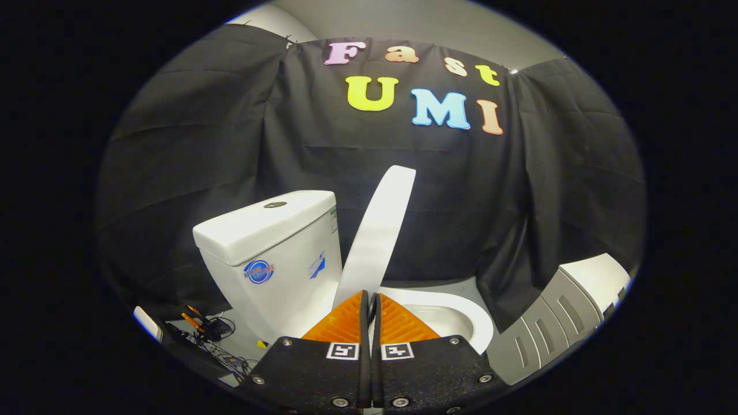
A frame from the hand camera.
**distance camera the tank at (271, 253)
A rough figure will do.**
About 25cm.

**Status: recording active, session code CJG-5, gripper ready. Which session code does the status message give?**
The session code is CJG-5.

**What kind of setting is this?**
An indoor area draped with black curtains

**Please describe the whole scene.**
A white toilet with blue stickers on its tank stands in front of black cloth, with its lid up. Colourful letters spelling "Fast UMI" are fixed to the cloth above it. A black gripper with orange fingers is at the bottom, with cables on the left and a white slotted object on the right.

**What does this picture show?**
A fisheye view from a gripper with orange fingers shows a white toilet with its lid raised in front of black curtains.

